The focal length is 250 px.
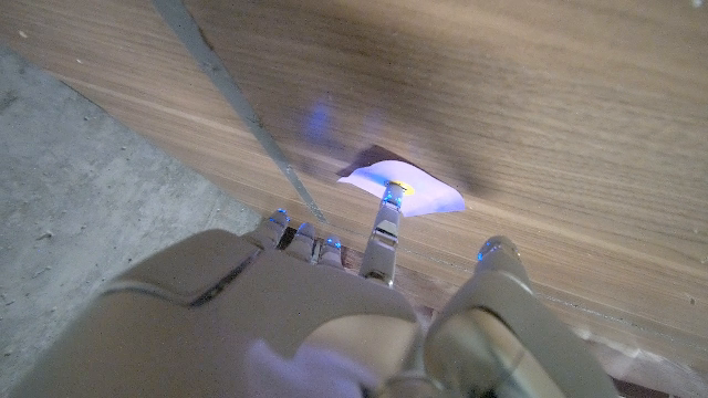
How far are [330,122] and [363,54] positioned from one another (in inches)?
2.10

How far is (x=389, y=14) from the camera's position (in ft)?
0.25

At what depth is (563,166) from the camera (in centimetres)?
11.2

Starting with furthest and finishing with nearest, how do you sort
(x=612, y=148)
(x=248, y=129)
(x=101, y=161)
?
(x=101, y=161) → (x=248, y=129) → (x=612, y=148)

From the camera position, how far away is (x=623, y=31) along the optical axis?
0.06 metres

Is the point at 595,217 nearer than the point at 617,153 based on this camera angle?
No

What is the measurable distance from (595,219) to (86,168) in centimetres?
47.3

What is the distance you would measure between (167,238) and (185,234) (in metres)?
0.04

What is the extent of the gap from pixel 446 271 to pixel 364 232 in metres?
0.20

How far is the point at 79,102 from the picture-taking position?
259 mm

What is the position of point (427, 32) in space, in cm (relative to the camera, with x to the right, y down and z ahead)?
(2.2, -5.1, 7.8)

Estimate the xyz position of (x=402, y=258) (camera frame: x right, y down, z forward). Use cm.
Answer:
(9.3, 10.1, 52.7)

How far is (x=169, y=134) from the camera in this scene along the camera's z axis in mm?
272

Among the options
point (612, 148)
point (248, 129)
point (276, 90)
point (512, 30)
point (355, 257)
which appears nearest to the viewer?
point (512, 30)

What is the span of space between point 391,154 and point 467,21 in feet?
0.28

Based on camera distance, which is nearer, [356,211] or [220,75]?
[220,75]

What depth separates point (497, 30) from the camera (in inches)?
2.80

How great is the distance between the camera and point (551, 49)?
7.1 centimetres

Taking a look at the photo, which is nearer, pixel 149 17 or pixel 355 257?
pixel 149 17

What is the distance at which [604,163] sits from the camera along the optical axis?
0.336 ft

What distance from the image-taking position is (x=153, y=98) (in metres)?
0.20

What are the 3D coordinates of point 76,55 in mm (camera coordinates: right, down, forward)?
(-198, -99, 173)

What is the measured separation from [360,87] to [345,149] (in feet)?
0.19
